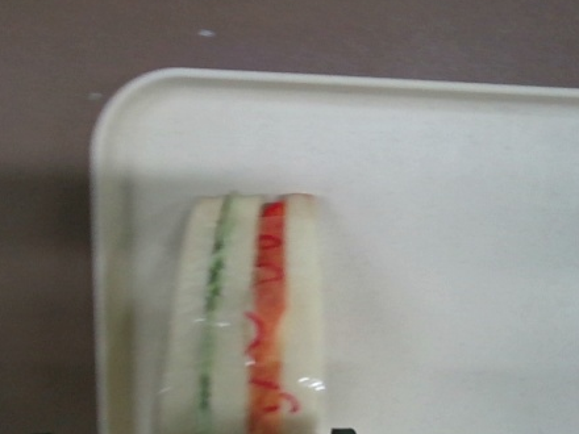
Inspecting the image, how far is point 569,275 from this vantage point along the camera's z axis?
225mm

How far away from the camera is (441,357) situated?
22.6 cm

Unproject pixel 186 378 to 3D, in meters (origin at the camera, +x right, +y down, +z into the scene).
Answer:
(-0.031, 0.048, 0.146)

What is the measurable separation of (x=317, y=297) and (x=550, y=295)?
0.383 ft

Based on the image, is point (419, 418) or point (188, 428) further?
point (419, 418)

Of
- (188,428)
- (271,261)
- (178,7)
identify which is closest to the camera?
(188,428)

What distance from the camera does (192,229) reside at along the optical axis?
0.628 feet

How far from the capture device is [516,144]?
0.218 metres

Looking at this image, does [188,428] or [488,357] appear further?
[488,357]

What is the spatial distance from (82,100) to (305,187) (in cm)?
9.7

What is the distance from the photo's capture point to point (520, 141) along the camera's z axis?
21.8 centimetres

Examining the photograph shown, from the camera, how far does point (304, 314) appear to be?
0.165 meters

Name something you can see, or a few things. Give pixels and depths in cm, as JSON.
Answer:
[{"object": "cream tray", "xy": [475, 271], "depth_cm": 22.3}, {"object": "sandwich", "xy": [240, 376], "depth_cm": 14.6}]

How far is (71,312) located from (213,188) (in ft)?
0.272

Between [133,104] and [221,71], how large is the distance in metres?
0.038

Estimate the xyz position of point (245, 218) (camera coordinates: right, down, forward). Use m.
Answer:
(-0.017, 0.001, 0.193)

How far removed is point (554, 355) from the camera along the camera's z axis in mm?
229

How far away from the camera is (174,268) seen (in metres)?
0.215
